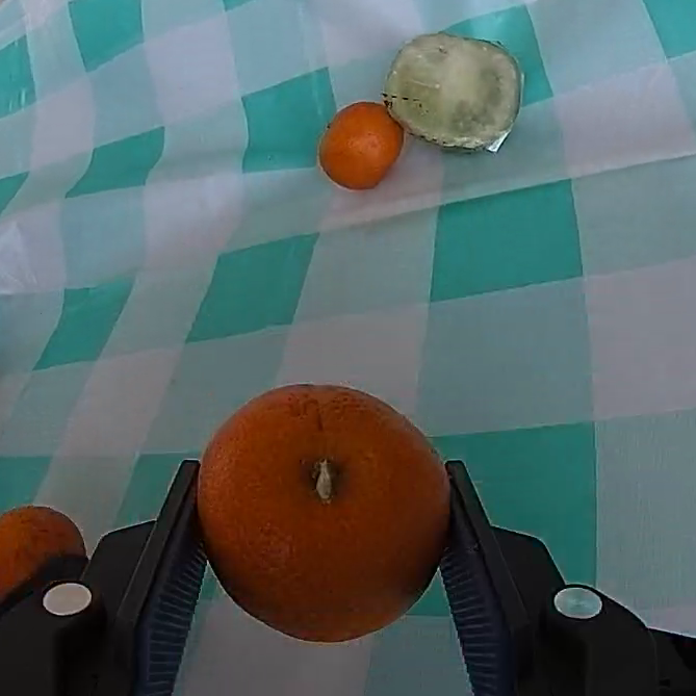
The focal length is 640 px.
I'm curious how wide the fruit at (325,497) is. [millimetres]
40 mm
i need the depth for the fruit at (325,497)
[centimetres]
9.3 cm
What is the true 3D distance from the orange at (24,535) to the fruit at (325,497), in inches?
5.0 in
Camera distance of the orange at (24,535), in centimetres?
17.4 cm
